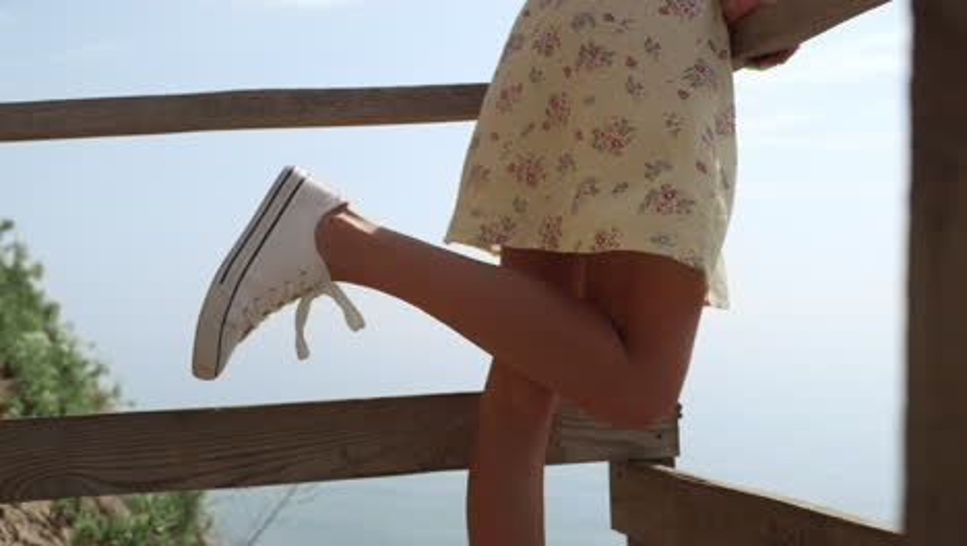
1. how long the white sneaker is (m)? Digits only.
0.26
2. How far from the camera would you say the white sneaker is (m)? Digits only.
2.02
